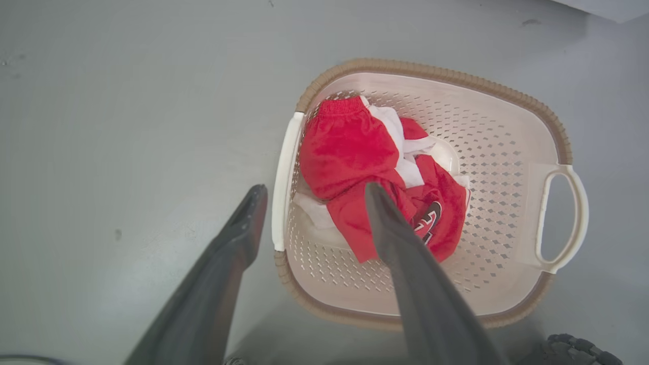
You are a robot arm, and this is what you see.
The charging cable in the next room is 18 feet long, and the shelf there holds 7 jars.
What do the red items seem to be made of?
Fabric

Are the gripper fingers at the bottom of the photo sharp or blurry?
Somewhat blurry

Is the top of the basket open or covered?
Open

Camera-to-spot at column 216, row 193 range? Roughly is fine. Tell me briefly.
Roughly 37 cm from the viewpoint.

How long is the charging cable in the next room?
18 feet

